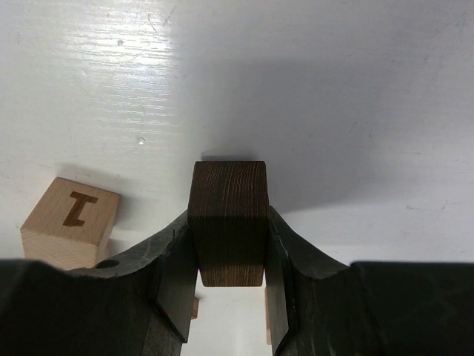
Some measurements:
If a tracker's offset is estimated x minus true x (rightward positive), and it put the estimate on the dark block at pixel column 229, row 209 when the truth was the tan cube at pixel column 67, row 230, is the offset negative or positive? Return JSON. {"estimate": "positive"}
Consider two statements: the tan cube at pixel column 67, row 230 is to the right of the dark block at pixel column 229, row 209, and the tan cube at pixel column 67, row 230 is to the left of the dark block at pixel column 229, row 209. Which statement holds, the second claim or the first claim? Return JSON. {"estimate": "the second claim"}
